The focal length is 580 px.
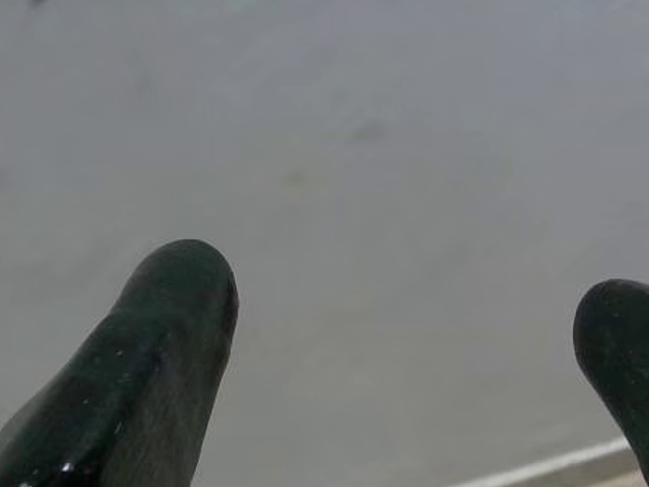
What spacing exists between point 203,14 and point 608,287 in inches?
16.05

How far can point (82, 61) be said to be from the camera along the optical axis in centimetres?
44.2

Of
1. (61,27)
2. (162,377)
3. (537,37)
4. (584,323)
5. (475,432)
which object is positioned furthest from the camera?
(475,432)

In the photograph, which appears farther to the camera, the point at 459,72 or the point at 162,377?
the point at 459,72

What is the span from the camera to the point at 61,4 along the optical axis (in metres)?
0.420

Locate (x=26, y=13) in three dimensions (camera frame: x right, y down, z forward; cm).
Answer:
(-20.4, -15.8, 41.9)

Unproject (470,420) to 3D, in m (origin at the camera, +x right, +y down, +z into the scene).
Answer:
(0.205, 0.247, 0.781)

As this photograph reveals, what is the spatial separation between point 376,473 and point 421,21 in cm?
61.3

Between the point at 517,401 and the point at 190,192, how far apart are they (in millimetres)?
538

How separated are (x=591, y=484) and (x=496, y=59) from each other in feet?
2.491

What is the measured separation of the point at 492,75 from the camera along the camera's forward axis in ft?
1.667

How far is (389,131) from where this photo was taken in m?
0.520

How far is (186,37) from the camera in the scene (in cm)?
44.4

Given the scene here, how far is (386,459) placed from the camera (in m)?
0.794

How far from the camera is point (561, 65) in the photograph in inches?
20.21

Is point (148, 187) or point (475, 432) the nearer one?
point (148, 187)

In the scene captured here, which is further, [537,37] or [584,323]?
[537,37]

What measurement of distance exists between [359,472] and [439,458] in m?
0.120

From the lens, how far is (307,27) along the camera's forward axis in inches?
17.96

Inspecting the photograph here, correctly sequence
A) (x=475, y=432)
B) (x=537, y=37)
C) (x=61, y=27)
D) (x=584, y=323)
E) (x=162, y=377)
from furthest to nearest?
(x=475, y=432), (x=537, y=37), (x=61, y=27), (x=584, y=323), (x=162, y=377)

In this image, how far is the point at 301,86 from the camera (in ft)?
1.580

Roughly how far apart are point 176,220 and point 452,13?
0.975 ft

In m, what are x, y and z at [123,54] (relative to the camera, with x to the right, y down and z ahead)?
(-0.148, -0.140, 0.443)
